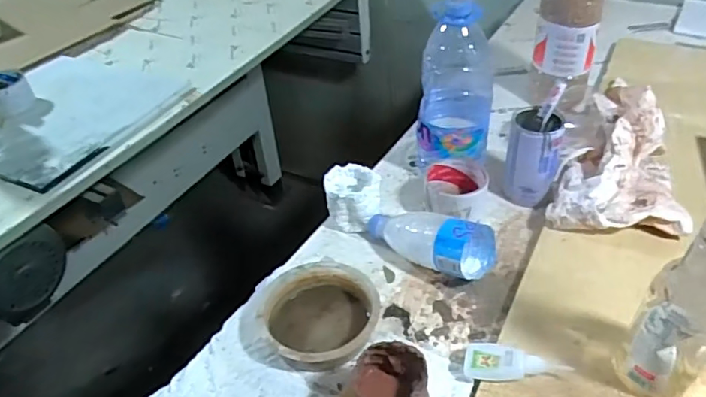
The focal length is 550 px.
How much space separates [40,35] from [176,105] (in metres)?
0.502

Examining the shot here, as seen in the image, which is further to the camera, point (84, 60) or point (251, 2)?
point (251, 2)

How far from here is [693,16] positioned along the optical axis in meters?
1.113

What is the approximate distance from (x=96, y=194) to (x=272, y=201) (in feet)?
3.898

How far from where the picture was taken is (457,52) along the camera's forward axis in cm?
68.4

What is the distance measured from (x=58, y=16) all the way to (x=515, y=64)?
42.73 inches

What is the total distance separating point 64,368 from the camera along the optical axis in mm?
1694

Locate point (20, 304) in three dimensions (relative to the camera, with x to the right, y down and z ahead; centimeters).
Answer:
(-53.8, 17.2, 89.1)

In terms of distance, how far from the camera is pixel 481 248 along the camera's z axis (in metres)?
0.646

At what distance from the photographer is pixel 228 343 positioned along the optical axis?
60.0 centimetres

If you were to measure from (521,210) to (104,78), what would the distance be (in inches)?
32.80

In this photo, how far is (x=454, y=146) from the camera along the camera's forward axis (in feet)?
2.423

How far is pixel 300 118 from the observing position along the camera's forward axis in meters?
1.948

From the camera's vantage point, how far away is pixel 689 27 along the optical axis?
1.100 m

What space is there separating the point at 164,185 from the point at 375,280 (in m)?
1.081

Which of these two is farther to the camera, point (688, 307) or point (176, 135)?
point (176, 135)

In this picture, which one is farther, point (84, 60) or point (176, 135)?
point (176, 135)

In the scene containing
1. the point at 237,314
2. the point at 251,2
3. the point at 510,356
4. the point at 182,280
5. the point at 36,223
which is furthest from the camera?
the point at 182,280

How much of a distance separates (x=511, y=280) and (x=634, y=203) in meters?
0.186

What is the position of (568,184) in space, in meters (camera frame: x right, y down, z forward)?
(0.270, -0.017, 0.690)

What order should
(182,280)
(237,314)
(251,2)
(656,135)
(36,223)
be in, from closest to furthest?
(237,314), (656,135), (36,223), (251,2), (182,280)

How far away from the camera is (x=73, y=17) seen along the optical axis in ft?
4.388

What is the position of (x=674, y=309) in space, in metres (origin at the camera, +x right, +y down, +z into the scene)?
(0.257, 0.088, 0.439)
